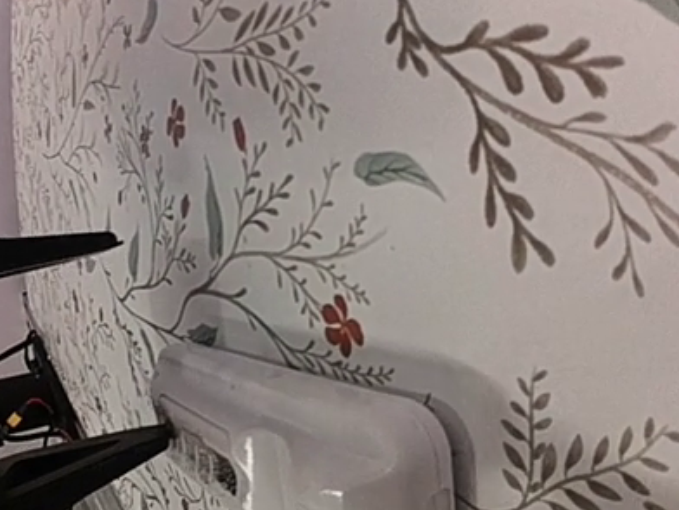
Q: how far is the surface at (x=253, y=117) from the surface at (x=459, y=59) in real life
A: 72 mm
B: 134 mm
C: 39 mm
D: 21 mm
A: A: 72 mm
Q: Determine whether the surface at (x=432, y=292) is positioned farther from the camera than the surface at (x=593, y=73).
A: No
B: Yes
A: B: Yes
Q: what is distance of the surface at (x=459, y=59) to the camera
A: 94 mm
B: 727 mm
C: 186 mm
D: 368 mm
A: A: 94 mm
Q: Along the viewing direction, how far away is the surface at (x=373, y=438)?
A: 30 mm
B: 68 mm
C: 103 mm
D: 45 mm
A: C: 103 mm
Q: Please tell me whether the surface at (x=51, y=458) or the surface at (x=116, y=250) is farther from the camera.
A: the surface at (x=51, y=458)
B: the surface at (x=116, y=250)
A: B: the surface at (x=116, y=250)
Q: If I'm looking through this camera, how far away is the surface at (x=253, y=117)?
A: 266 mm
B: 152 mm
C: 467 mm
A: B: 152 mm
Q: Distance between the surface at (x=373, y=438) and the surface at (x=51, y=458) please
A: 133 mm
B: 205 mm
A: A: 133 mm
